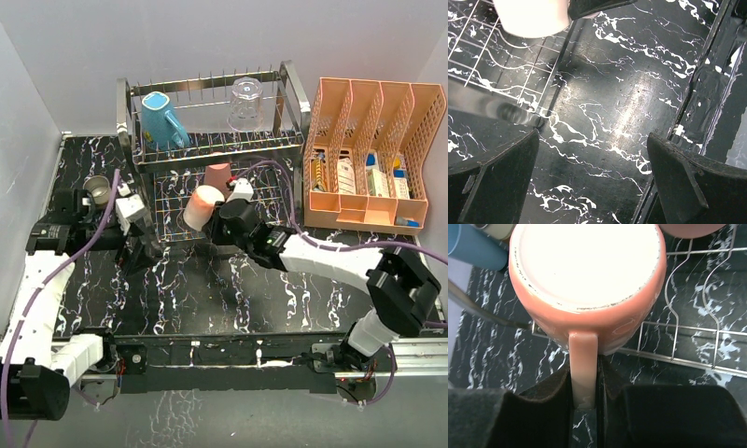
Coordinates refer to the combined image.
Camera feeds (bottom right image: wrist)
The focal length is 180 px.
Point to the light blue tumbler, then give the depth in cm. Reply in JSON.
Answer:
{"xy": [471, 249], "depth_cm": 35.2}

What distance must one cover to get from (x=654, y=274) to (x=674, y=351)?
17.8 centimetres

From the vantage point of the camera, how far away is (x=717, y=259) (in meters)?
0.226

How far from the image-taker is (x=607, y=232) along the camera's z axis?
90 mm

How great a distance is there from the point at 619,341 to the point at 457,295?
167 mm

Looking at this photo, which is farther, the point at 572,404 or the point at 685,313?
the point at 685,313

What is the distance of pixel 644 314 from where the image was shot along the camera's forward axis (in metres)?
0.094

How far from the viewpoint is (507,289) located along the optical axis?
41.6cm

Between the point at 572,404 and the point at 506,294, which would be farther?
the point at 506,294

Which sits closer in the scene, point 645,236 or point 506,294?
point 645,236

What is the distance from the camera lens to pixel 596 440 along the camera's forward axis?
11.11 inches

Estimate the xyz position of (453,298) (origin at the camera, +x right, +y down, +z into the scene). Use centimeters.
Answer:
(-14.0, -3.8, 17.7)

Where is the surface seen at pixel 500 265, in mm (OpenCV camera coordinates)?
(-223, -167, 416)

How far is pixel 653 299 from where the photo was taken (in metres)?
0.092

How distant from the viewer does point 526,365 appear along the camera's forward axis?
0.367 meters

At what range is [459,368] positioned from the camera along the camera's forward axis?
0.486m

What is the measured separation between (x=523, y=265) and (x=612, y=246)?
1.69 inches

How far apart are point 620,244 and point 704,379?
8.01 inches
